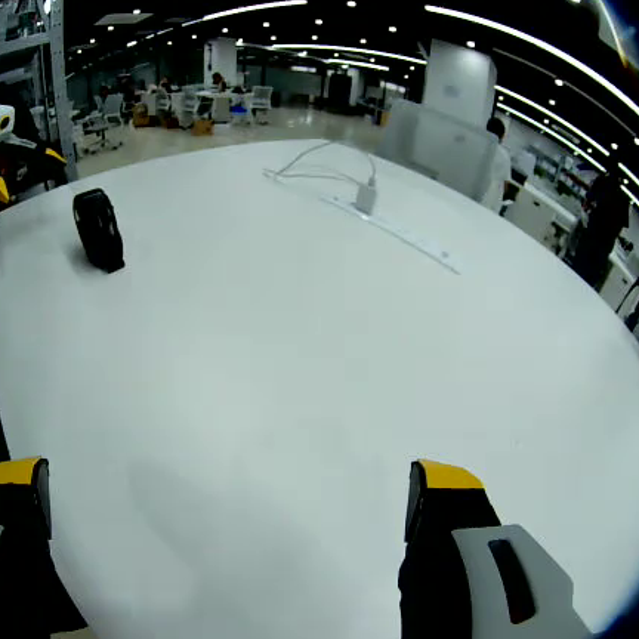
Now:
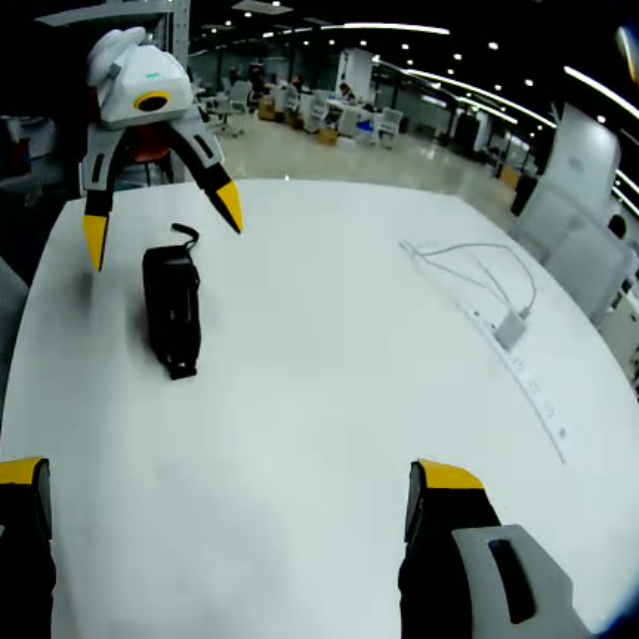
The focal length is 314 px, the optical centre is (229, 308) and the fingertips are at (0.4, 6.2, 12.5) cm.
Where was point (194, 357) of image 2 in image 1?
[121, 256]
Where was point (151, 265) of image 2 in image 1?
[78, 205]
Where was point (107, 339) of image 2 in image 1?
[55, 269]
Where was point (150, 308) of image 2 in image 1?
[84, 231]
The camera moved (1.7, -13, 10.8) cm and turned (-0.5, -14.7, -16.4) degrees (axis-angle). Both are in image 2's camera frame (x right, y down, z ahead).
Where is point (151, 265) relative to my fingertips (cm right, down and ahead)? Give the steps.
In image 1: (78, 205)
Lens distortion: too large to triangulate
Estimated depth ~ 24.2 cm
Right of the camera ~ -6.2 cm
Down from the camera ~ -3.4 cm
From the fingertips = (right, down, depth) - fingertips = (-6.2, -3.4, 24.2) - (0.4, 6.2, 12.5) = (-6.6, -9.6, 11.7) cm
Would the fingertips close on that exact spot? no
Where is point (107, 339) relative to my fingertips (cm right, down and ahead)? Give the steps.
In image 1: (55, 269)
Lens distortion: too large to triangulate
Estimated depth ~ 29.1 cm
Right of the camera ~ -12.0 cm
Down from the camera ~ 3.1 cm
From the fingertips = (right, down, depth) - fingertips = (-12.0, 3.1, 29.1) - (0.4, 6.2, 12.5) = (-12.4, -3.1, 16.6) cm
Would the fingertips close on that exact spot? no
